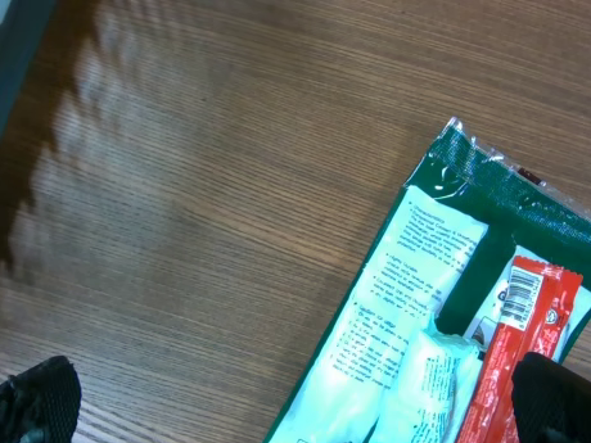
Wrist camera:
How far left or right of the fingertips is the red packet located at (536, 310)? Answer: right by 136 millimetres
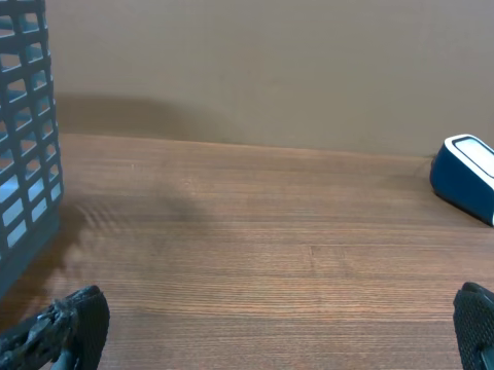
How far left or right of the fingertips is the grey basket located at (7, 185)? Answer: left by 221 millimetres
